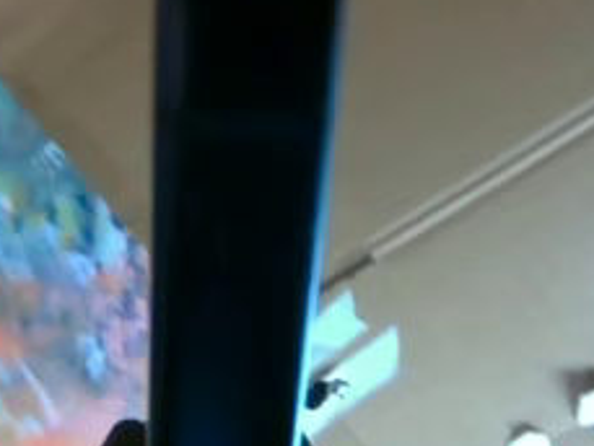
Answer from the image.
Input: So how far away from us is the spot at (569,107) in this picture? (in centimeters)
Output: The spot at (569,107) sits about 90.1 centimeters away.
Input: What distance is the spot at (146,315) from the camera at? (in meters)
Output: 1.109 meters, roughly.
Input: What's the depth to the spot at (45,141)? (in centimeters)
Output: 101.7 centimeters, roughly.
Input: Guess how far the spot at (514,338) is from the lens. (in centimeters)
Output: Roughly 102.7 centimeters from the viewpoint.
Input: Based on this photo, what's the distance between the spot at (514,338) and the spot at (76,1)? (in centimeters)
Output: 63.0 centimeters or so.
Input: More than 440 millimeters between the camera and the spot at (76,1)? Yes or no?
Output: yes
